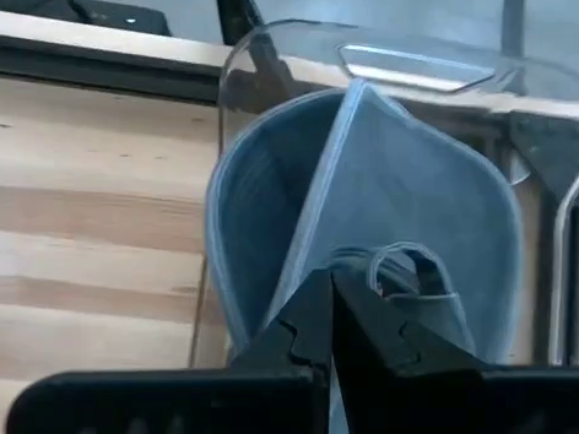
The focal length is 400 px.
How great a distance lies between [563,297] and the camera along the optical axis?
0.254 m

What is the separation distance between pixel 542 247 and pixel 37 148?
0.333m

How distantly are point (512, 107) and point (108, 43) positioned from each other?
26.3 centimetres

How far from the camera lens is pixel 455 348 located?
0.064 metres

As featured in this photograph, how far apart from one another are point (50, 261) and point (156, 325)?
0.252 feet

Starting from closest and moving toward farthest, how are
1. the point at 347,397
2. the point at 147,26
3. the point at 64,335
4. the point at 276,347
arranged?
the point at 276,347, the point at 347,397, the point at 64,335, the point at 147,26

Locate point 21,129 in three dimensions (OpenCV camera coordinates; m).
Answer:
(-0.172, -0.056, 0.255)

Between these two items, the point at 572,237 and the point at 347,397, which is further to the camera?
the point at 572,237

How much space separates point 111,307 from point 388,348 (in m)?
0.227

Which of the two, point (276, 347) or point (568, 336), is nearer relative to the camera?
point (276, 347)

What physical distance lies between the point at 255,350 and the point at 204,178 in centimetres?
20.8

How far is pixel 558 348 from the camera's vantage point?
25.1 cm

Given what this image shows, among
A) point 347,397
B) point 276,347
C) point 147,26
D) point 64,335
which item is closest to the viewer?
point 276,347

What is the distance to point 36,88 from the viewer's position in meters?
0.258

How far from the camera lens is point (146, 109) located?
0.261 meters

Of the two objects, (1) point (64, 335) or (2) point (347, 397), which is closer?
(2) point (347, 397)

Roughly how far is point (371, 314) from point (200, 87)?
22.1cm

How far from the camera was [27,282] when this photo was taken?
24.6 cm

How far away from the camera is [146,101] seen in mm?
262

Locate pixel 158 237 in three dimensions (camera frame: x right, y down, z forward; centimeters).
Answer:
(-8.3, 1.3, 25.4)

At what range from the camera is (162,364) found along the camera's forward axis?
0.247 metres

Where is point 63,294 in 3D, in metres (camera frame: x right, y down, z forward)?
(-0.140, 0.048, 0.247)

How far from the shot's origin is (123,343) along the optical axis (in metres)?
0.246
